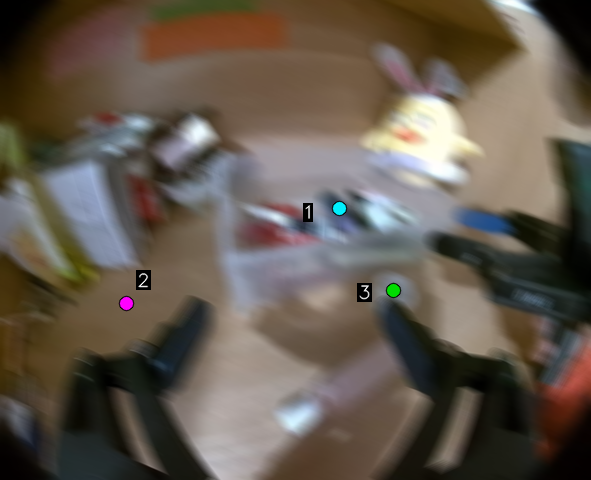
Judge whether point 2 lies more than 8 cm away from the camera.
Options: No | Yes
Yes
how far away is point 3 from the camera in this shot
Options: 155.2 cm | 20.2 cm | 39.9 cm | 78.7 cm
20.2 cm
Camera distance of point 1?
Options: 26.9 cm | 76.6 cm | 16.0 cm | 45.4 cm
26.9 cm
